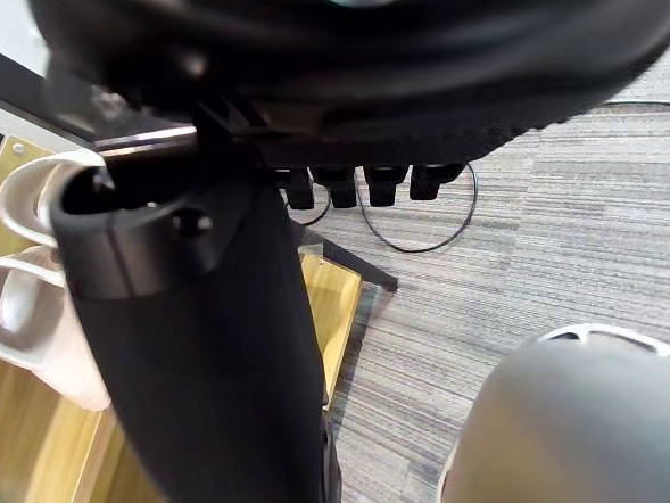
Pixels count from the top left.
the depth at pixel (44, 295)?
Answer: around 28.3 centimeters
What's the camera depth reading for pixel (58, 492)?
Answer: around 27.4 centimeters
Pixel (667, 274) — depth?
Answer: around 45.7 centimeters
